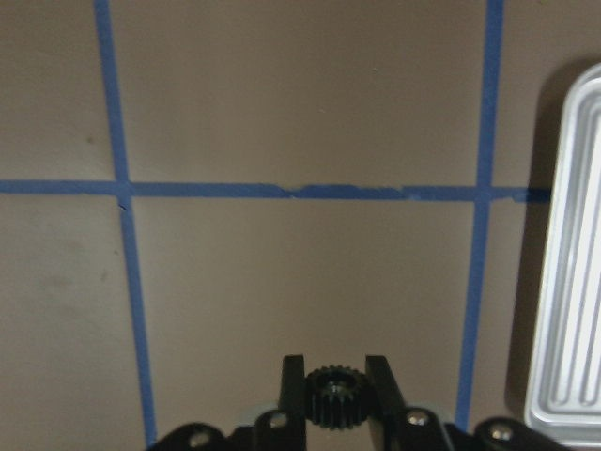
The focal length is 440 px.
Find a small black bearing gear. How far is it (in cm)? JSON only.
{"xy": [336, 404], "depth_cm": 12.6}
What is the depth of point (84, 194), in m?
0.305
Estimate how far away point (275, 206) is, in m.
0.296
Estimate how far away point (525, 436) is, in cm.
10.3
